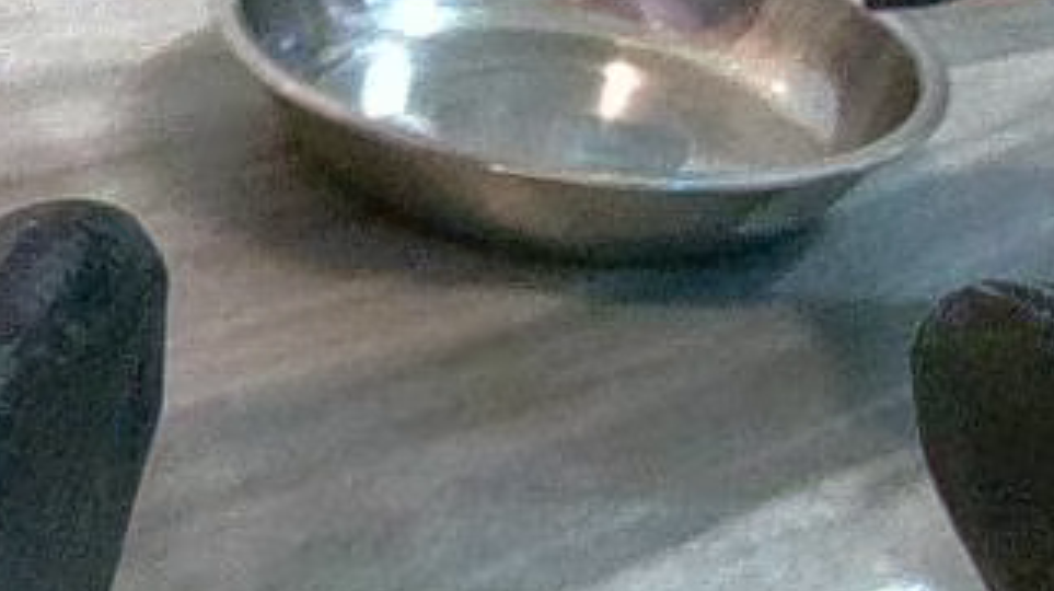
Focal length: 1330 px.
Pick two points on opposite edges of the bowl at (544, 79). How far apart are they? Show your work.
Physical size ≈ 13.9 cm
Opposite edges: (228, 45), (937, 123)
Size in pixels = √((937 − 228)² + (123 − 45)²) = 713 px
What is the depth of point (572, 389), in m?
0.223
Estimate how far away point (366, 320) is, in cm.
23.3
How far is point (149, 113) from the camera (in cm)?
29.2
